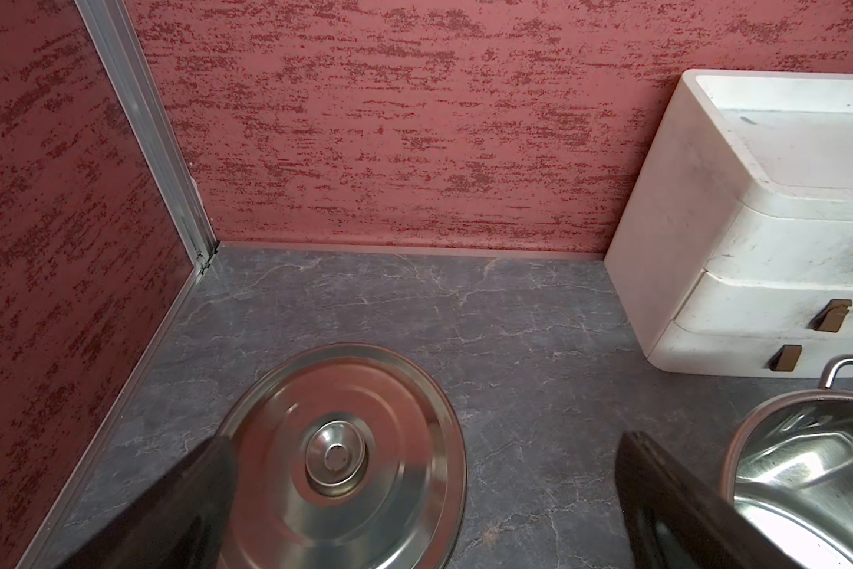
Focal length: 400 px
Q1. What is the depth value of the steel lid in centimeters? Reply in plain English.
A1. Its depth is about 41.5 cm.

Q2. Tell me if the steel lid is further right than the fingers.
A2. No

